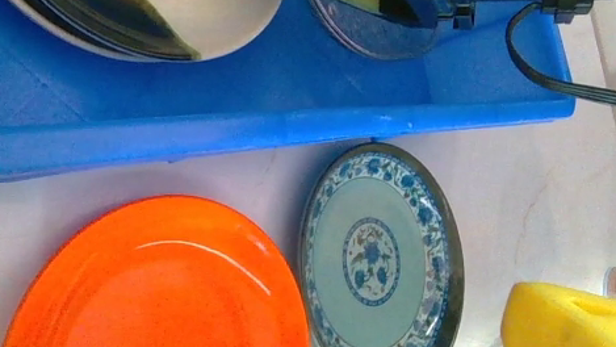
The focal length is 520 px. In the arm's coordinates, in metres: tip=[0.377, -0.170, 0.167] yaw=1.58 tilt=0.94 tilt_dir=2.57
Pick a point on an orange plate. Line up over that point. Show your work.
Orange plate: at (163, 323)
Going straight down, the gripper lands at: (36, 294)
Gap right in the picture ≈ 0.060 m
Gap up in the picture ≈ -0.015 m
Picture right, in the arm's axes = (cos(yaw), sin(yaw)) = (cos(1.58), sin(1.58)) = (-0.009, 1.000)
Picture up, in the arm's axes = (-sin(yaw), cos(yaw)) = (-1.000, -0.009)
Move = gap right * picture right + gap up * picture up = 0.060 * (-0.009, 1.000) + (-0.015) * (-1.000, -0.009) = (0.014, 0.060) m
Target = tip + move = (0.377, -0.170) + (0.014, 0.060) = (0.391, -0.110) m
Length of the move = sqrt(0.014^2 + 0.060^2) = 0.062 m
Already lined up (within 0.02 m)? 0.062 >= 0.02, so no
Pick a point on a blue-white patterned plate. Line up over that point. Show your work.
Blue-white patterned plate: at (382, 276)
Going straight down, the gripper lands at: (36, 294)
Gap right in the picture ≈ 0.216 m
Gap up in the picture ≈ 0.004 m
Picture right, in the arm's axes = (cos(yaw), sin(yaw)) = (cos(1.58), sin(1.58)) = (-0.009, 1.000)
Picture up, in the arm's axes = (-sin(yaw), cos(yaw)) = (-1.000, -0.009)
Move = gap right * picture right + gap up * picture up = 0.216 * (-0.009, 1.000) + 0.004 * (-1.000, -0.009) = (-0.006, 0.216) m
Target = tip + move = (0.377, -0.170) + (-0.006, 0.216) = (0.371, 0.046) m
Length of the move = sqrt((-0.006)^2 + 0.216^2) = 0.216 m
Already lined up (within 0.02 m)? 0.216 >= 0.02, so no
